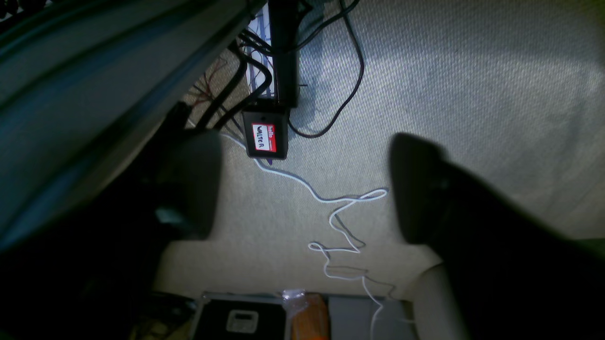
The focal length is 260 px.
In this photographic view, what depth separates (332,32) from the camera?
0.449m

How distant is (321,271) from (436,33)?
830 mm

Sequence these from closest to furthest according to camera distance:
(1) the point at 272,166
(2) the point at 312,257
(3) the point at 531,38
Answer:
(3) the point at 531,38
(1) the point at 272,166
(2) the point at 312,257

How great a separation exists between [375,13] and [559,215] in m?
0.739

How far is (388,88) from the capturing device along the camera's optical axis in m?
0.501

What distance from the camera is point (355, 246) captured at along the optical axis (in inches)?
33.36

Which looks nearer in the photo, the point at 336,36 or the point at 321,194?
the point at 336,36

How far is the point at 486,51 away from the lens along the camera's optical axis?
43.8 centimetres

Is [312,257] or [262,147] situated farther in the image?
[312,257]

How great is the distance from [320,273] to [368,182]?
19.03 inches

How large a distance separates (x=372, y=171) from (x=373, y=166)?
0.054ft

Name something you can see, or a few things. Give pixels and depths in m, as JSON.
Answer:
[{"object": "small black box", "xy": [265, 135], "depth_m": 0.548}]

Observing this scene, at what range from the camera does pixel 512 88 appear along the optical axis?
47.1 cm

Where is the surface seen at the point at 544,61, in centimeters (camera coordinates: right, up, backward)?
(41.1, 18.5, -43.5)

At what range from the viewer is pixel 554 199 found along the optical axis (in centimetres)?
65.7

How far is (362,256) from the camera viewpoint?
2.872ft

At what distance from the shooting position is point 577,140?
535 mm

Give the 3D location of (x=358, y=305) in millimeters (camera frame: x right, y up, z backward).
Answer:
(241, -581, -1112)
